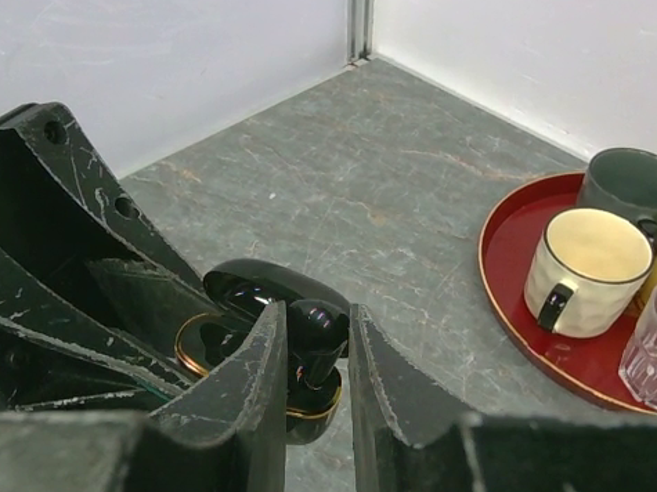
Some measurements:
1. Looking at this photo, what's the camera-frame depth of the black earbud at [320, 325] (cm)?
roughly 14.4 cm
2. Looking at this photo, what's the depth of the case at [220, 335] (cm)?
roughly 16.9 cm
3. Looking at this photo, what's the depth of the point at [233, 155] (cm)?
roughly 68.5 cm
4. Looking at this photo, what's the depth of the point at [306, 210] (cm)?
roughly 61.1 cm
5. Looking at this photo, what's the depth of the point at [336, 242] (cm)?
roughly 57.6 cm
